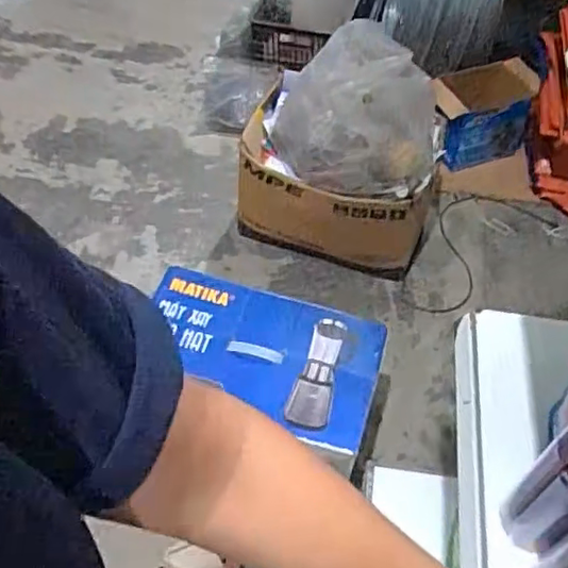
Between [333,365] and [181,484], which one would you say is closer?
[181,484]

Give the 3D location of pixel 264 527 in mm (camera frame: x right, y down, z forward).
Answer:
(-9, 120, 335)

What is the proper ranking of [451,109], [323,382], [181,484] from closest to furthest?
[181,484], [323,382], [451,109]

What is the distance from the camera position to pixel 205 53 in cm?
204.8

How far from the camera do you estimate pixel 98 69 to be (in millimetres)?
2006

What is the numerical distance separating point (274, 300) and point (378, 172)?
35.0 cm

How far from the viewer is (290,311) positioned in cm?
117.2

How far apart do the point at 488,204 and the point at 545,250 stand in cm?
20.1

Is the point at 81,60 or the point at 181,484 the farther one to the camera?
the point at 81,60

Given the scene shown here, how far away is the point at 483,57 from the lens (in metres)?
2.08

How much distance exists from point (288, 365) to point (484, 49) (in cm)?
150.0

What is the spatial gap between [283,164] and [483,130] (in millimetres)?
679

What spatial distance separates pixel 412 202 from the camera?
1.39 m

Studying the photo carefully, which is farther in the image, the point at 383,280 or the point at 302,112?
the point at 383,280

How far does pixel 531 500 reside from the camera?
1.927 feet

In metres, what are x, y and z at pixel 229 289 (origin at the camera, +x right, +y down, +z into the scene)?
(-0.099, 0.009, 1.202)

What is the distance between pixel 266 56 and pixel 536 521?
1679mm

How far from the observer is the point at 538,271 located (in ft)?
5.53

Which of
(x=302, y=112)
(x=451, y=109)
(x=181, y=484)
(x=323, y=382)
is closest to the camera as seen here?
(x=181, y=484)

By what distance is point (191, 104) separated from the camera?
1942 millimetres

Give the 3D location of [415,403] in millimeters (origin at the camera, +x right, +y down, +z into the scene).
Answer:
(290, 261, 1432)

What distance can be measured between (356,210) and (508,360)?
0.68 metres

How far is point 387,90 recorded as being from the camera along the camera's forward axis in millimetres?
1373
